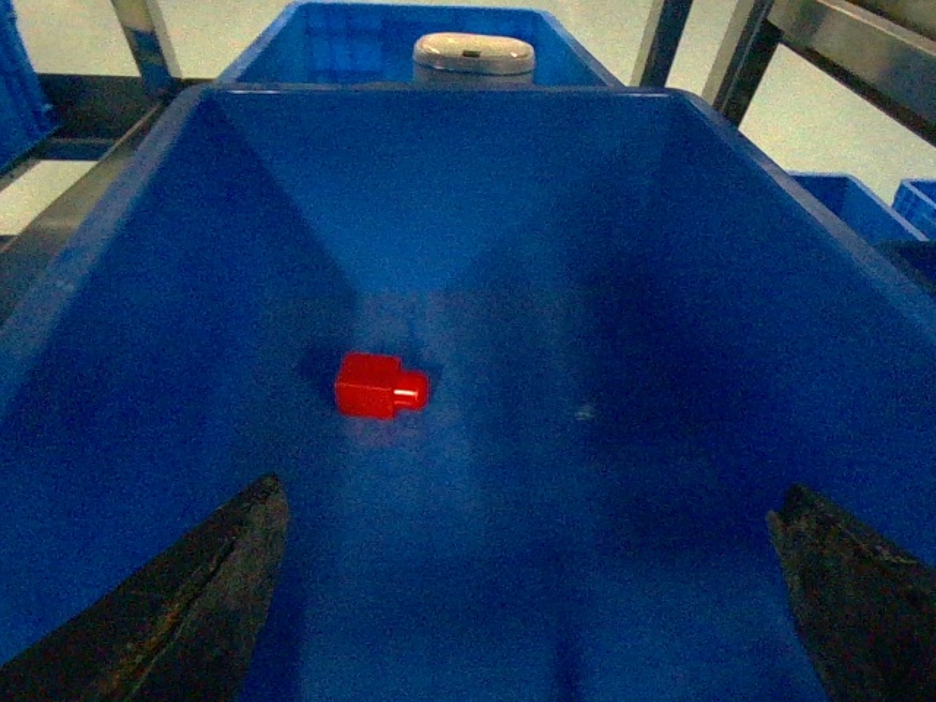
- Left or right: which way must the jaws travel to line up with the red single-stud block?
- Left.
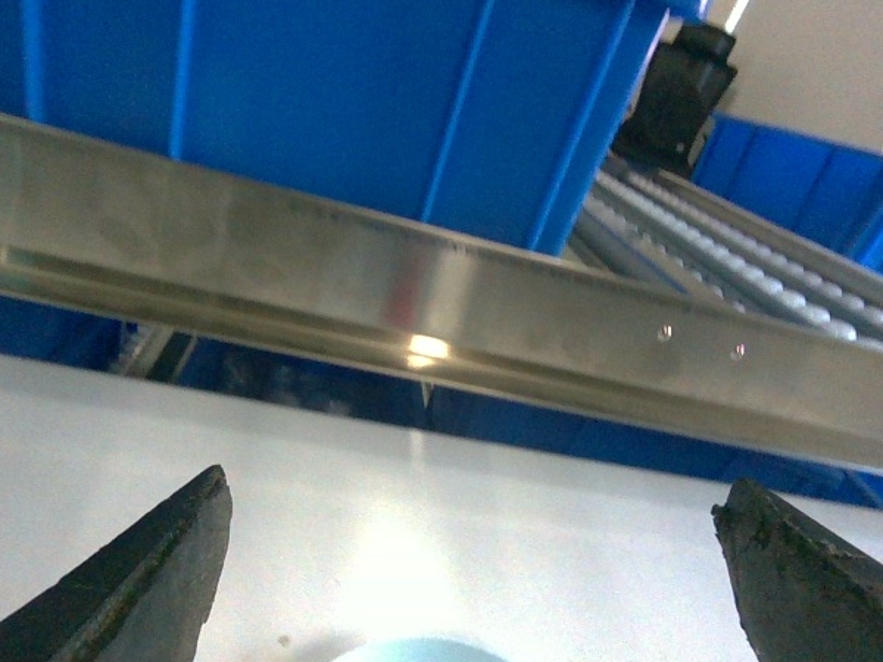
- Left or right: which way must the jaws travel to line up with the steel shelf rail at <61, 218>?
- Left.
